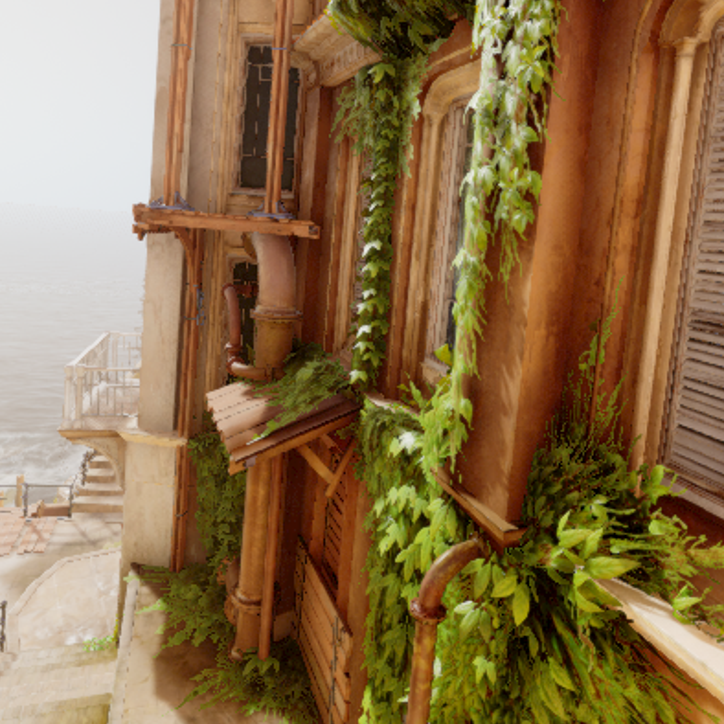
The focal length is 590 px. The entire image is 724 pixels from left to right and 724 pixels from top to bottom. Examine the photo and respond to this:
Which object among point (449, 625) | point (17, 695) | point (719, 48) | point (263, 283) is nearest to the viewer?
point (719, 48)

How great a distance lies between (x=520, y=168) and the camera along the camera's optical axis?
12.1 feet

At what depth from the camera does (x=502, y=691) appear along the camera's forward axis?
14.5ft

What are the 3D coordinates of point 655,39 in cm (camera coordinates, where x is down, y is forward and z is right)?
(-190, 319, 173)

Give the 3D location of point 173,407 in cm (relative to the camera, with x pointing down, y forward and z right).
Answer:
(72, 1076, -336)

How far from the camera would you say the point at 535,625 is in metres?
4.18

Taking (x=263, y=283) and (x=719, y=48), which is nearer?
(x=719, y=48)

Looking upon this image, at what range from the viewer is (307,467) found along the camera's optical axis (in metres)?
9.25

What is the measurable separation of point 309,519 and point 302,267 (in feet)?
12.4

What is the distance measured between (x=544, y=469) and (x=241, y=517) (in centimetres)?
748

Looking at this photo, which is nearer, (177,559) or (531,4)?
(531,4)

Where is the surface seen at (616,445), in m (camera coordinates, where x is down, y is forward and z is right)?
(0.47, 3.63, 1.53)

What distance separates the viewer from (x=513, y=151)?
371 centimetres

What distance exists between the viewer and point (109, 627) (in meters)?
12.9

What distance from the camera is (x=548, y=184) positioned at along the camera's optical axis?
362cm

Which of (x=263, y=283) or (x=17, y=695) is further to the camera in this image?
(x=17, y=695)

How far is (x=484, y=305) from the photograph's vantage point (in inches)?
167

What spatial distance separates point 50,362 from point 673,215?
63342 mm

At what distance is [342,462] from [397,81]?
4.33m

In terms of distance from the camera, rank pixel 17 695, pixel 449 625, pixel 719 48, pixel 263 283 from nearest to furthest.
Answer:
pixel 719 48
pixel 449 625
pixel 263 283
pixel 17 695

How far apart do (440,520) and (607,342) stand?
193cm

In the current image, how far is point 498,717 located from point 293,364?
4.88 metres

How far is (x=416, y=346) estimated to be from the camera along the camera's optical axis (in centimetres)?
633
